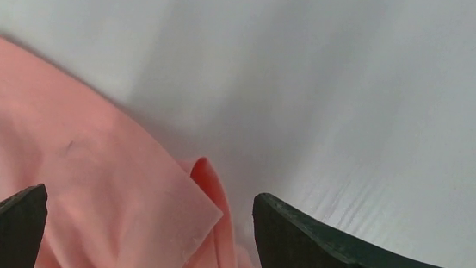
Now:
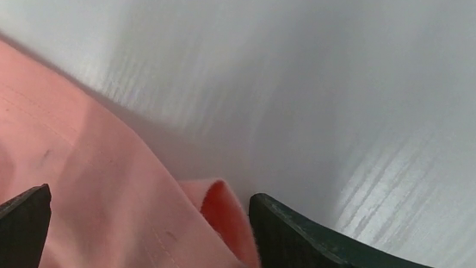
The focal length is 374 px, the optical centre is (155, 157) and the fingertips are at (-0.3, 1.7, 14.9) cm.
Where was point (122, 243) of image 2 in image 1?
[129, 206]
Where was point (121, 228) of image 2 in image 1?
[129, 195]
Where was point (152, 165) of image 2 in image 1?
[156, 151]
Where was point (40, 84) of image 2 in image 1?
[70, 92]
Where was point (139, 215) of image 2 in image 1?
[143, 185]
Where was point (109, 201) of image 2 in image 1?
[120, 177]
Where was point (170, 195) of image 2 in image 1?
[170, 170]
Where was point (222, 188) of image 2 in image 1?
[205, 162]
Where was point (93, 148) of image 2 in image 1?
[109, 140]
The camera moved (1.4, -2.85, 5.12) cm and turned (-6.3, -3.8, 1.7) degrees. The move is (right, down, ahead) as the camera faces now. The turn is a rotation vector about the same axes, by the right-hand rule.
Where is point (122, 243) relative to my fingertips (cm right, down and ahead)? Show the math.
Same point in image 1: (129, 206)
Lens distortion: small
With the camera's turn undone = (129, 206) rotated by (6.3, 3.8, -1.7) degrees = (155, 165)
Shift in y = 165 - 243 = -78 px
Pixels from centre = 165 - 157 = 8 px
Depth = (focal length × move down - pixels from centre × move ahead) / shift = (374 × (-2.85) - 8 × 5.12) / (-78) = (-1065.9 - 40.96) / (-78) = -1106.86 / (-78) = 14.2 cm
Right of the camera = (x - centre x) × depth / focal length = (122 - 155) × 14.2 / 374 = -1.3 cm
Down from the camera = (y - centre y) × depth / focal length = (243 - 157) × 14.2 / 374 = 3.3 cm
From the fingertips = (right, down, depth) - fingertips = (-1.3, 3.3, 14.2) - (-0.3, 1.7, 14.9) = (-1.0, 1.6, -0.7) cm
Is that point where the fingertips would close? yes
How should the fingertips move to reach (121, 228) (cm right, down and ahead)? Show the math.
Same point in image 1: (129, 195)
Lens distortion: small
With the camera's turn undone = (129, 195) rotated by (6.3, 3.8, -1.7) degrees = (154, 154)
Shift in y = 154 - 228 = -74 px
Pixels from centre = 154 - 157 = -3 px
Depth = (focal length × move down - pixels from centre × move ahead) / shift = (374 × (-2.85) - (-3) × 5.12) / (-74) = (-1065.9 - (-15.36)) / (-74) = -1050.54 / (-74) = 14.2 cm
Right of the camera = (x - centre x) × depth / focal length = (121 - 155) × 14.2 / 374 = -1.3 cm
Down from the camera = (y - centre y) × depth / focal length = (228 - 157) × 14.2 / 374 = 2.7 cm
From the fingertips = (right, down, depth) - fingertips = (-1.3, 2.7, 14.2) - (-0.3, 1.7, 14.9) = (-1.0, 1.0, -0.7) cm
Is that point where the fingertips would close? yes
